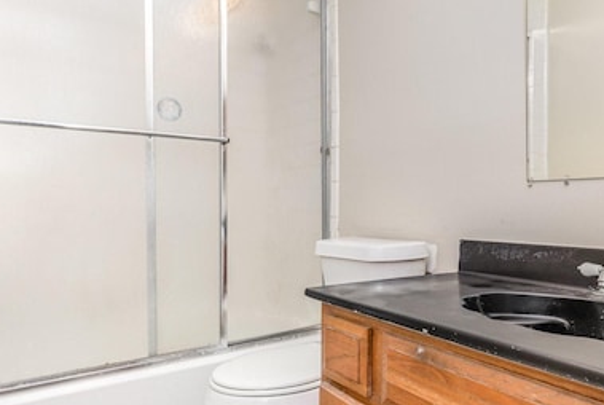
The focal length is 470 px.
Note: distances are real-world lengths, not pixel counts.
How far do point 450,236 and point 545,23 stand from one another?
722 mm

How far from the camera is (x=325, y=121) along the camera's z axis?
2.31 metres

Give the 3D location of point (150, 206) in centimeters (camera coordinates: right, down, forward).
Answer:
(-64, 2, 221)

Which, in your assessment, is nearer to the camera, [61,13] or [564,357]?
[564,357]

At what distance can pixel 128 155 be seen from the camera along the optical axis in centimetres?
215

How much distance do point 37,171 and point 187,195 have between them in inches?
21.9

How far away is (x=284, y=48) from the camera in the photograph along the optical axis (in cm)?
247

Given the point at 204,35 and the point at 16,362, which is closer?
the point at 16,362

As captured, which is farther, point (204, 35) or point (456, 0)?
point (204, 35)

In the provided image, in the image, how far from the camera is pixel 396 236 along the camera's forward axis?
183 cm

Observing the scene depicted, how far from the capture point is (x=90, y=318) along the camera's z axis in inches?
83.9

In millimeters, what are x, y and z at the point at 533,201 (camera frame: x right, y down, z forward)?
(666, -2, 1267)

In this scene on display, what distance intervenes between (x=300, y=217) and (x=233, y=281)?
0.44 m

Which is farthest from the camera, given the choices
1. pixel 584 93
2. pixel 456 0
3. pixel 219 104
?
pixel 219 104

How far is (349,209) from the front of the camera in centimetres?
216

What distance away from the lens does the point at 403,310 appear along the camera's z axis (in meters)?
0.89

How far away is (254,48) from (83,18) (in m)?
0.72

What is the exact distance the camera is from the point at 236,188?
2.36 m

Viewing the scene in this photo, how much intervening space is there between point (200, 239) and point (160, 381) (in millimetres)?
665

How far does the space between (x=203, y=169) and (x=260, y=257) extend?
535mm

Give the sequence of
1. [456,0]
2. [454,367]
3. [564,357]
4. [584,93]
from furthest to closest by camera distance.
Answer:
[456,0] → [584,93] → [454,367] → [564,357]

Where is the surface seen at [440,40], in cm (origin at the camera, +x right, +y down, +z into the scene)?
(49, -57, 161)

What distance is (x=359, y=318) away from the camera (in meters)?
1.00
